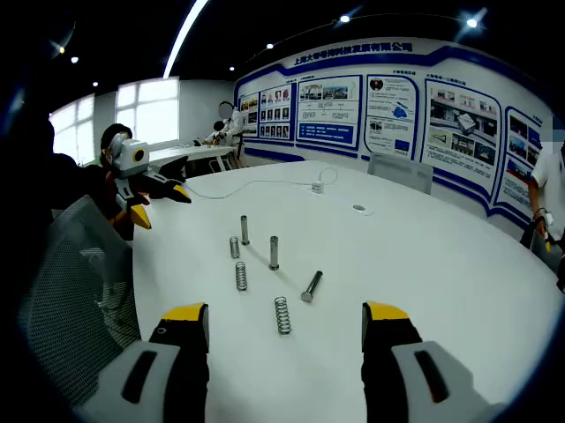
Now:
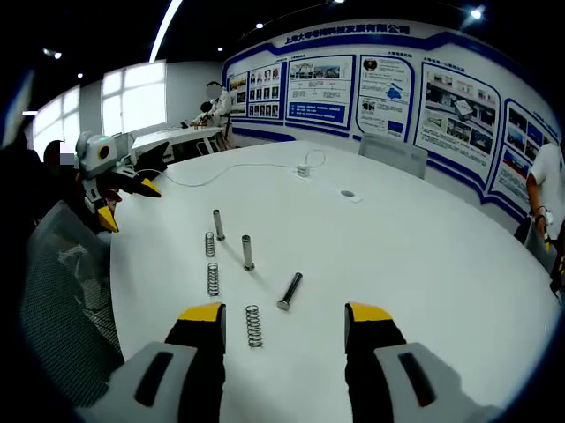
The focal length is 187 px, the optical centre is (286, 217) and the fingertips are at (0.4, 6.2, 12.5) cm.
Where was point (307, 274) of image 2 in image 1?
[326, 272]
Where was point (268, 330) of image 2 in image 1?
[295, 320]
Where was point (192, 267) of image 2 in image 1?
[217, 267]
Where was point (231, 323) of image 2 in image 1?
[260, 313]
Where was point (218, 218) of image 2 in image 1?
[245, 223]
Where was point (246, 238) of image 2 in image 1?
[274, 238]
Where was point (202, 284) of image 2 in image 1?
[230, 281]
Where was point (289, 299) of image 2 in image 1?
[312, 292]
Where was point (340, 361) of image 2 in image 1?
[357, 359]
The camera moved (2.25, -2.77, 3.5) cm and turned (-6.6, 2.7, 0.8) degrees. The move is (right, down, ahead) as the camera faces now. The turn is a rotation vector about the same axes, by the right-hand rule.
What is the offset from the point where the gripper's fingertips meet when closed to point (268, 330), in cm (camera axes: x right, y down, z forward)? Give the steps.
In image 1: (295, 320)
Lens distortion: too large to triangulate
Depth by eye: about 18.9 cm
Right of the camera: about -2.0 cm
Down from the camera: about 13.2 cm
Offset = (right, down, depth) - fingertips = (-2.0, 13.2, 18.9) - (0.4, 6.2, 12.5) = (-2.4, 7.0, 6.4) cm
Is that point where the fingertips would close? no
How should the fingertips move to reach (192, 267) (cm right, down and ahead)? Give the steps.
In image 1: (217, 267)
Lens distortion: too large to triangulate
Depth by eye: about 25.9 cm
Right of the camera: about -14.8 cm
Down from the camera: about 7.8 cm
Offset = (right, down, depth) - fingertips = (-14.8, 7.8, 25.9) - (0.4, 6.2, 12.5) = (-15.2, 1.6, 13.4) cm
Is that point where the fingertips would close? no
